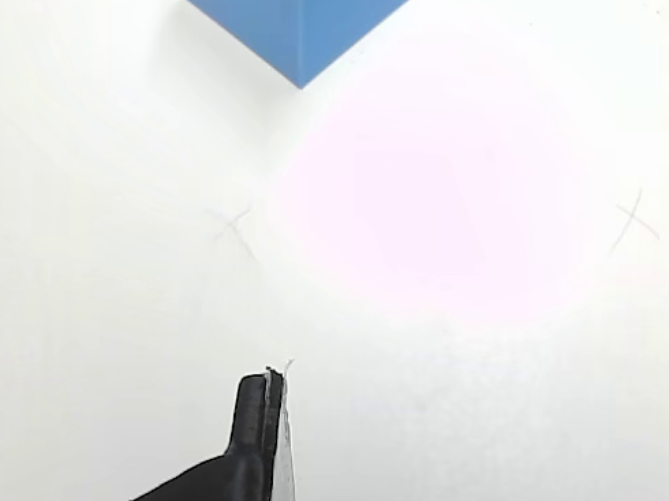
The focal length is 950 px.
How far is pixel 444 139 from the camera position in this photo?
250 millimetres

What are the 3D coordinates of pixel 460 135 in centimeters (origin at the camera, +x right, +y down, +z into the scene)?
(3.4, -3.1, 25.1)

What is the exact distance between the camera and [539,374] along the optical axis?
0.225m

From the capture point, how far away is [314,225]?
23.9cm

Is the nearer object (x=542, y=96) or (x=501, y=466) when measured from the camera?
(x=501, y=466)

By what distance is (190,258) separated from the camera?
0.768 feet

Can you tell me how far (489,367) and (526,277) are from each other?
0.086ft

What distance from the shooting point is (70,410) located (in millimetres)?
218

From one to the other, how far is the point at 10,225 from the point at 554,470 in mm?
153

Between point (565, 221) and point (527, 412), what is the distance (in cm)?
5.3

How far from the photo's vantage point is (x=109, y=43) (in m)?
0.260

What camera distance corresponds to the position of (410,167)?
24.6 centimetres

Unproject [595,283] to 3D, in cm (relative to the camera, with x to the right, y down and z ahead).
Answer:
(6.7, 0.8, 23.5)

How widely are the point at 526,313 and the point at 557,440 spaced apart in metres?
0.033

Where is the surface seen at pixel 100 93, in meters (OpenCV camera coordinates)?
(-0.066, -0.044, 0.253)

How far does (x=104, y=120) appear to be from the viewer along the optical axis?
0.250 metres

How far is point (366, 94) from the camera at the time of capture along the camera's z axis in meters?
0.255

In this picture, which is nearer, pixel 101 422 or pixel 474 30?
pixel 101 422

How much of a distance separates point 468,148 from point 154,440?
0.367 ft

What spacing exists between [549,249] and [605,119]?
0.148 ft
